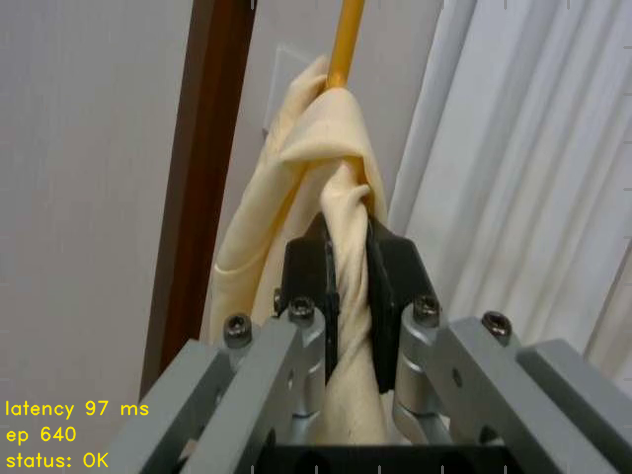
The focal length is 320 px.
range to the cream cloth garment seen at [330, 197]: 12.3cm.
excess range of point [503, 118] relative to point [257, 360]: 43.9cm.
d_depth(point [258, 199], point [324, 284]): 4.6cm.
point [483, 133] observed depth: 51.9cm.
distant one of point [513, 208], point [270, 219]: Point [513, 208].
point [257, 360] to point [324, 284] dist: 3.1cm.
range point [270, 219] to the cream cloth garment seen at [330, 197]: 3.6cm.
